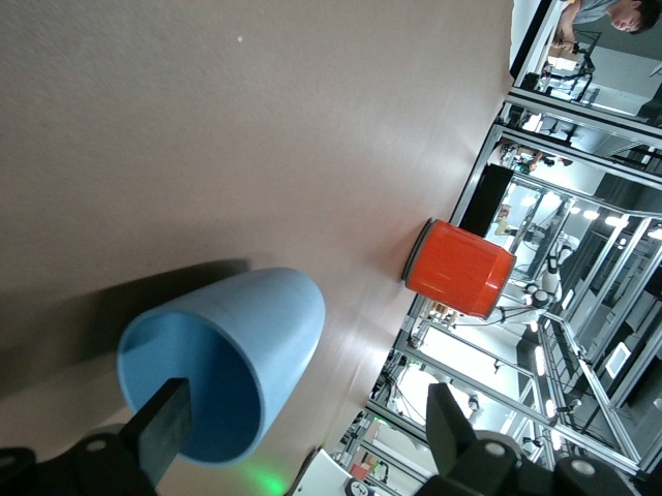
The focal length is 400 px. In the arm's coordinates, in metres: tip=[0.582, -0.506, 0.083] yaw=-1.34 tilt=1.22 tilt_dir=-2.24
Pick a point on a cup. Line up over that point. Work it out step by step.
Cup: at (223, 362)
Spot straight below the gripper: (266, 378)
Error right in the image ≈ 0.005 m (as if seen from straight overhead; perspective puts the point's pixel left of the landing spot)
Error up in the image ≈ -0.045 m (as if seen from straight overhead; perspective puts the point's pixel above the landing spot)
Image right, in the arm's axes = (cos(yaw), sin(yaw)) = (cos(-1.34), sin(-1.34)) = (0.229, -0.973)
Image up, in the arm's axes = (-sin(yaw), cos(yaw)) = (0.973, 0.229)
Move = error right × image right + error up × image up = 0.005 × (0.229, -0.973) + (-0.045) × (0.973, 0.229) = (-0.043, -0.015) m
Goal = tip + move = (0.582, -0.506) + (-0.043, -0.015) = (0.539, -0.521) m
Distance to move = √((-0.043)² + (-0.015)²) = 0.046 m
Lined up already (within 0.02 m)? 0.046 ≥ 0.02, so no
